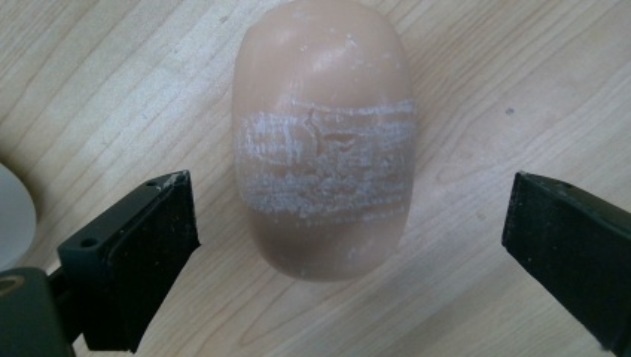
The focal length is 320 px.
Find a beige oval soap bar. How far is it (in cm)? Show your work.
Location: (325, 107)
Edges: (235, 139), (414, 139)
Size in the image = 414 - 235 = 179 px
Actual size ≈ 4.9 cm
Distance = focal length · actual size / size in the image = 320 · 4.9 / 179 = 8.8 cm
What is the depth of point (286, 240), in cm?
10.2
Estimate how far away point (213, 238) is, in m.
0.129
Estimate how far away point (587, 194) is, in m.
0.075
